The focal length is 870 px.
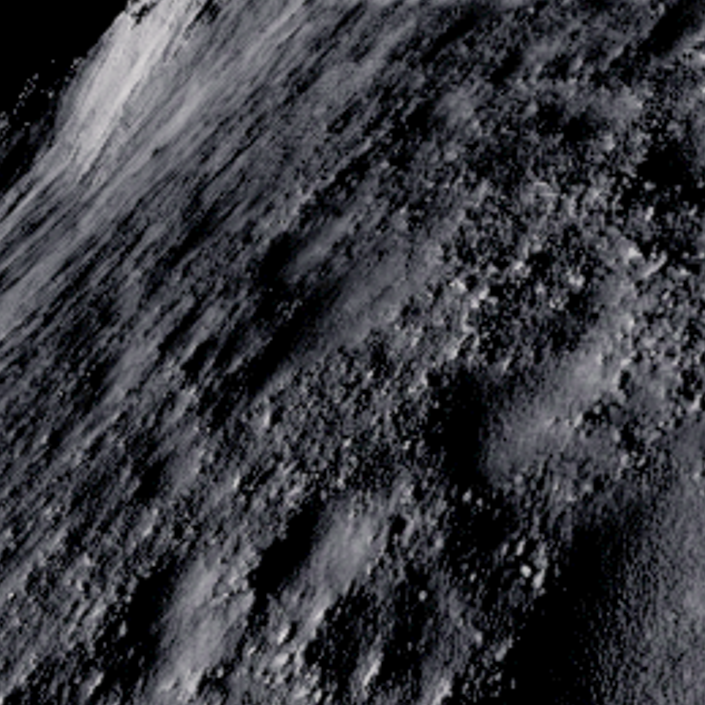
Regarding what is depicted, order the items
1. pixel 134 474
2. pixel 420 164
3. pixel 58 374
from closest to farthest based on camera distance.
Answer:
pixel 134 474
pixel 420 164
pixel 58 374

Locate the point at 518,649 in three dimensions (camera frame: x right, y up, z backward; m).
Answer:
(0.64, -1.14, -3.25)

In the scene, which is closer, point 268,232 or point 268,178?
point 268,232

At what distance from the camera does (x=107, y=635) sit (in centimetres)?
520

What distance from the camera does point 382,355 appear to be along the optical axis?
5761 millimetres

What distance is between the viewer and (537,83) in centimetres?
783

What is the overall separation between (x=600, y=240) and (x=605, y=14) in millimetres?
3969

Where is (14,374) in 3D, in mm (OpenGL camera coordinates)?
(-3916, -272, -10837)

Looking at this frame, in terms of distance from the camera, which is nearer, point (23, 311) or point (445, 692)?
point (445, 692)

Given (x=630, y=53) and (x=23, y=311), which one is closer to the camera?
(x=630, y=53)

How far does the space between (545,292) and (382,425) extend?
1.25 meters

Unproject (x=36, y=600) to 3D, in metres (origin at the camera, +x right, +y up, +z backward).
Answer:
(-2.09, -1.68, -6.11)

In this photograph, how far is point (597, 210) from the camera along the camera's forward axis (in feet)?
17.9

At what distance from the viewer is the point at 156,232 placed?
38.9ft

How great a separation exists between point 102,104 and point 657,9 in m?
23.4

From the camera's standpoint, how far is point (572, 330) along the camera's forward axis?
4630mm

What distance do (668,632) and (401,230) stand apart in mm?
4745

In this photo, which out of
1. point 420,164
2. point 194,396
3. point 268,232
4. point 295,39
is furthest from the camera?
point 295,39

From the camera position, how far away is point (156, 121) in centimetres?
1915

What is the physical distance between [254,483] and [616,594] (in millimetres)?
2840

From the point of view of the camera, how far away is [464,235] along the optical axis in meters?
6.39

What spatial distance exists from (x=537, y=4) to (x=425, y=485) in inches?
281

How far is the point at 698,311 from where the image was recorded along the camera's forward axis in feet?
13.4
